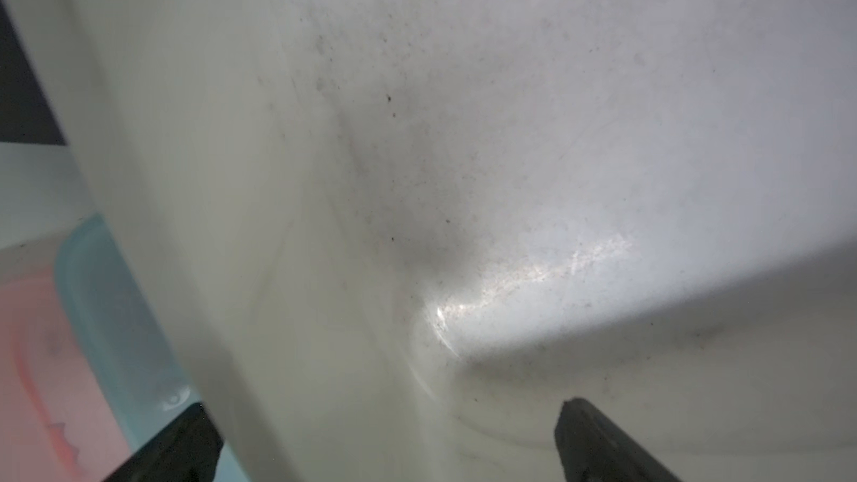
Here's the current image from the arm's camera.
Along the camera's viewing axis, the pink case at column 6, row 361 is 13.4 cm out.
Compared with the jaws, the pink case at column 6, row 361 is off to the left.
